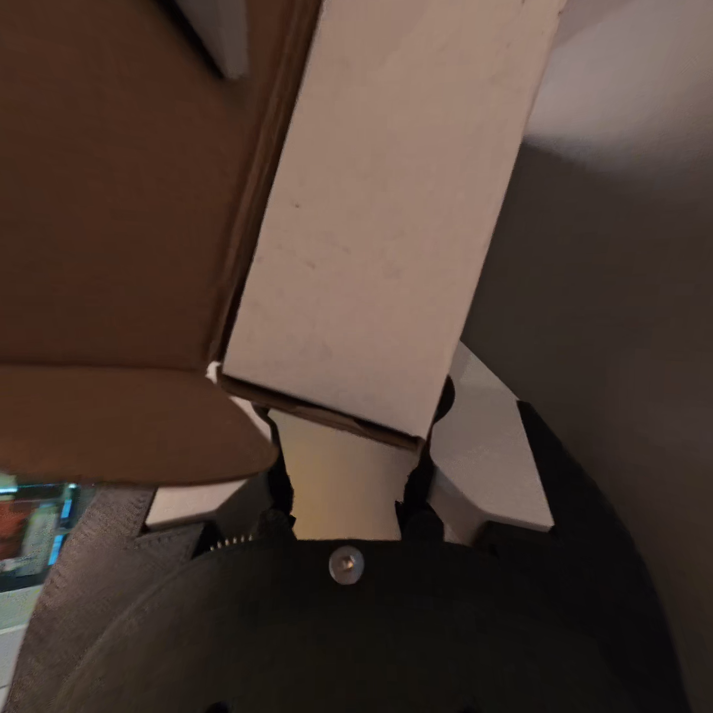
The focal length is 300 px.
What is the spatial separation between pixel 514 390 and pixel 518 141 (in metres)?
0.093

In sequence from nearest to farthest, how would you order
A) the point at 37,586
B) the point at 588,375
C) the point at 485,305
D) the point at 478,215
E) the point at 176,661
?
the point at 176,661 → the point at 478,215 → the point at 588,375 → the point at 485,305 → the point at 37,586

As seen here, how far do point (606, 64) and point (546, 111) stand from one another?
0.88 inches

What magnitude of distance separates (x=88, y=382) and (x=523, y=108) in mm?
95

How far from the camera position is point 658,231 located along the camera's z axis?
0.101 m

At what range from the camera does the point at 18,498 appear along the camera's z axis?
114.53 inches

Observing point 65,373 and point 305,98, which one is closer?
point 65,373

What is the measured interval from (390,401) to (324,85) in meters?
0.070

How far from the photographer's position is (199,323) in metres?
0.064

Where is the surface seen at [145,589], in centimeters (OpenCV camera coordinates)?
(-3.6, 3.9, 5.1)

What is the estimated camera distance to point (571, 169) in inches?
4.96

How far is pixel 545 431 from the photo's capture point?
0.260 ft

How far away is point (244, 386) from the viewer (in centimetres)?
6.8

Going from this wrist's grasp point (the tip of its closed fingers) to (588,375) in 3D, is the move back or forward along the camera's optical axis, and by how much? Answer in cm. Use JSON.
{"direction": "back", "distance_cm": 4.5}

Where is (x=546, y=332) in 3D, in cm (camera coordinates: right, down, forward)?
(7.7, -1.0, 12.1)

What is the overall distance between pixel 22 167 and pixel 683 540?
16.2cm

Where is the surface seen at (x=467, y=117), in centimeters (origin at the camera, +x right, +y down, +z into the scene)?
(2.3, -5.0, 6.2)

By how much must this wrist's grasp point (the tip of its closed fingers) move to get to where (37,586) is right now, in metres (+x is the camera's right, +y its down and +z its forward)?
(-2.488, 1.808, 2.180)

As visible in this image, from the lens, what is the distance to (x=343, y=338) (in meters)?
0.063

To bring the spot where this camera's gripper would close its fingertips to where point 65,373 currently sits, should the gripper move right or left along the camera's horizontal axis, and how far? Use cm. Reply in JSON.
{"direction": "left", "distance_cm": 4.3}

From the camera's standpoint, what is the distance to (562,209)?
12.6 cm

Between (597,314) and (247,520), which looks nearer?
(247,520)

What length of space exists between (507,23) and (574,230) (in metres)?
0.084

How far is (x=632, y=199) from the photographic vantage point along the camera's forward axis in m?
0.108

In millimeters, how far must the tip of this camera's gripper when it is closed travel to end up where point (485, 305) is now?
64

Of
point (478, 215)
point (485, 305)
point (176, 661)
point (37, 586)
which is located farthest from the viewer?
point (37, 586)

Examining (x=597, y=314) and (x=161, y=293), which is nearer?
(x=161, y=293)
